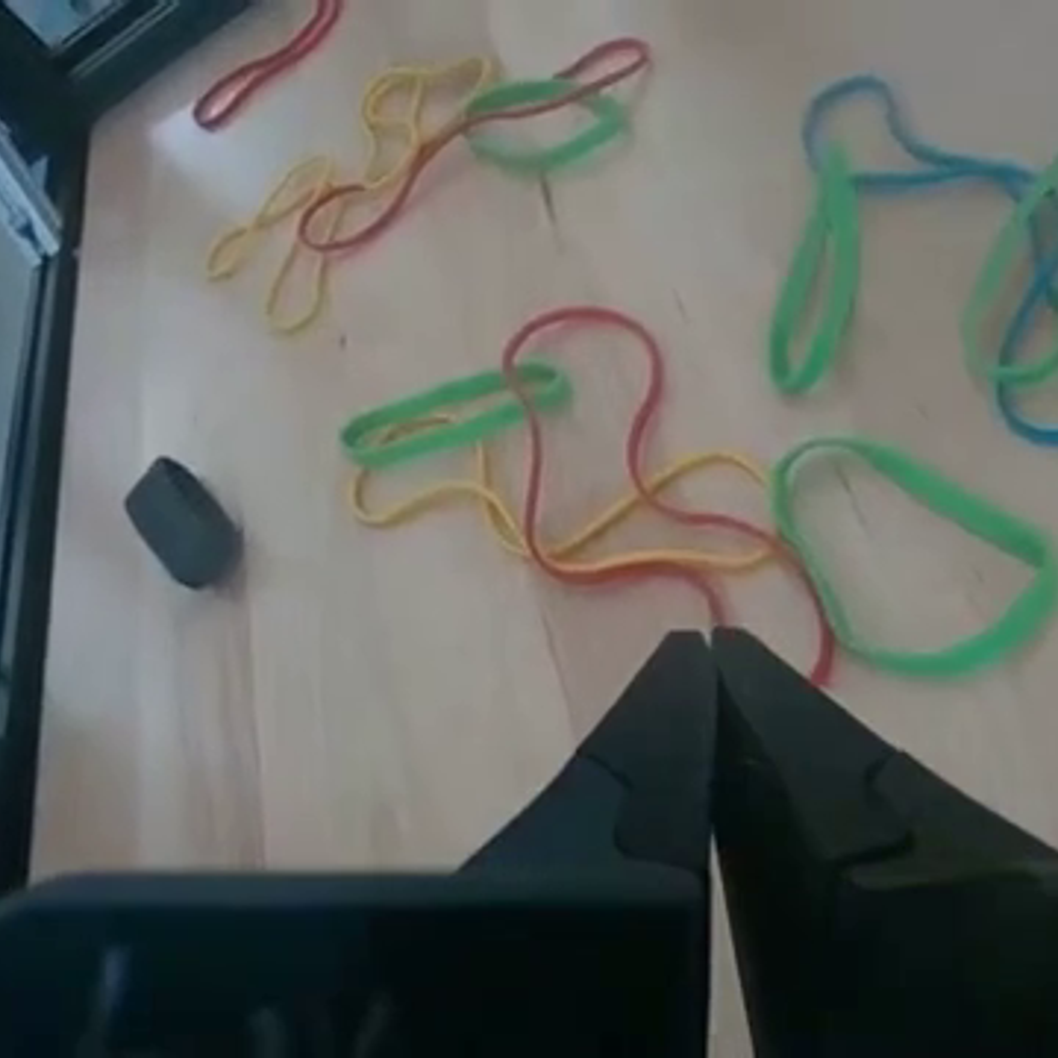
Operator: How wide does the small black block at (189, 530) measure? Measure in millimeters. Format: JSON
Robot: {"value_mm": 24}
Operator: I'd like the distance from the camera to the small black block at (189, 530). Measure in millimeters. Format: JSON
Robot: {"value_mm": 304}
